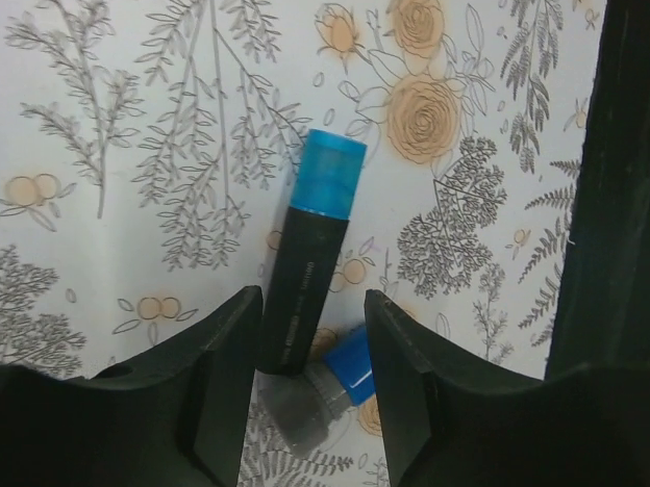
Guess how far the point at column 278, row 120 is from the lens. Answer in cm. 16.7 cm
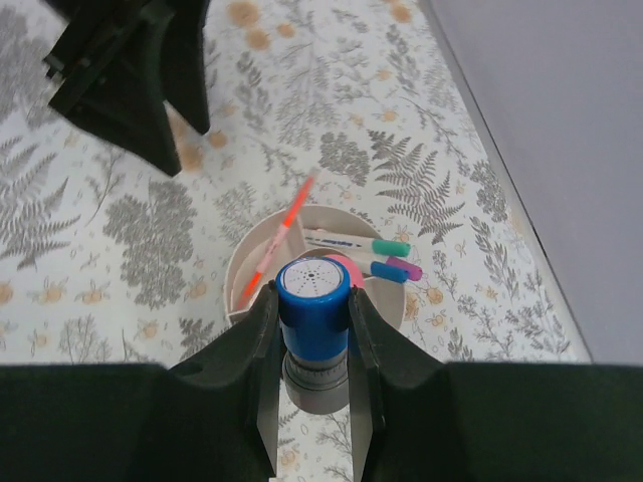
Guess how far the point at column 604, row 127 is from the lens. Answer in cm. 39.0 cm
